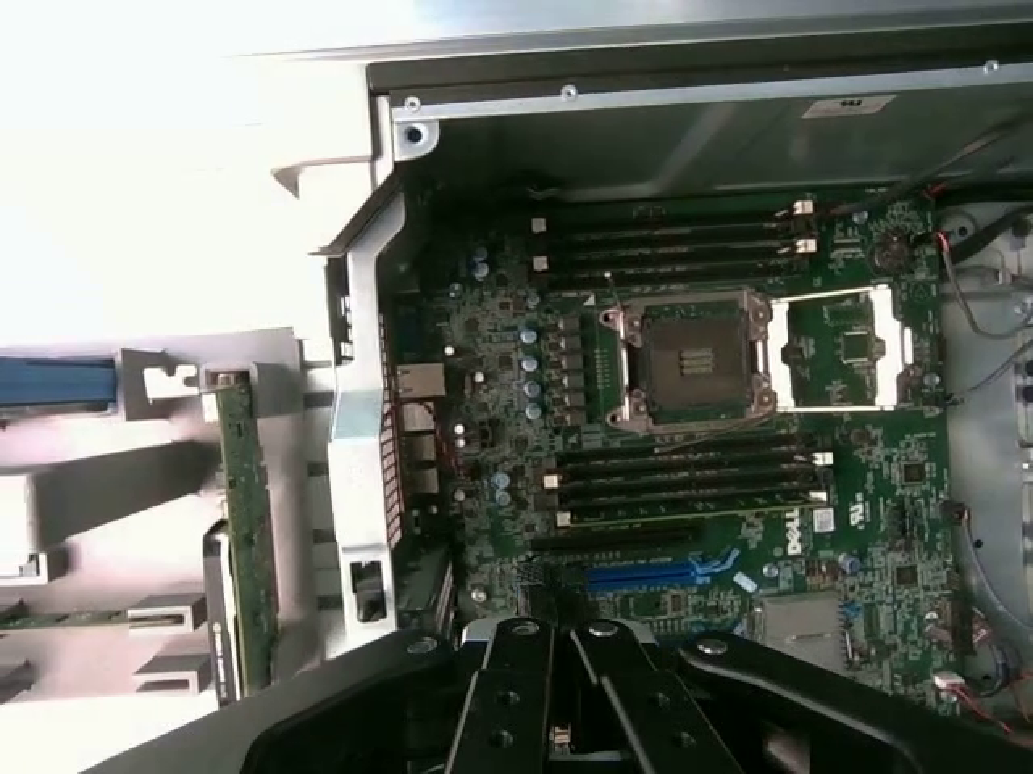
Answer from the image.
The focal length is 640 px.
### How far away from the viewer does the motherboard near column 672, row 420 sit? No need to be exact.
About 0.35 meters.

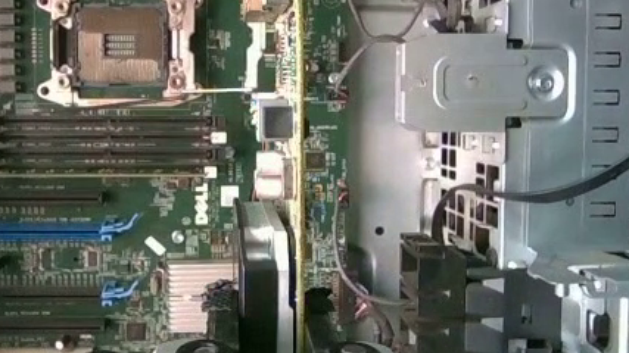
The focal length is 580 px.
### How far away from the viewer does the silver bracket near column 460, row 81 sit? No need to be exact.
About 0.29 meters.

